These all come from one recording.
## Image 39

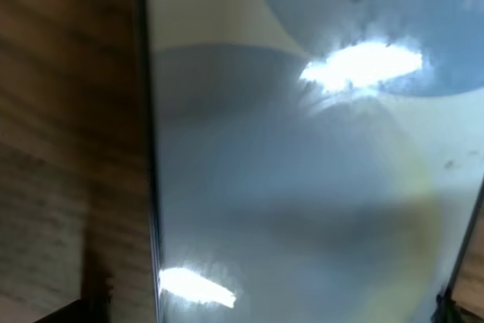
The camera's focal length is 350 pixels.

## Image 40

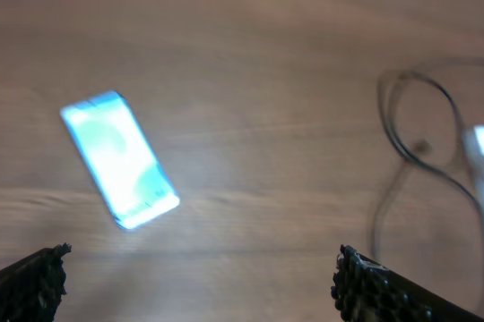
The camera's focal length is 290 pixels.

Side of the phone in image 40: left.
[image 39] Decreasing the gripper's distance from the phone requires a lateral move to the right.
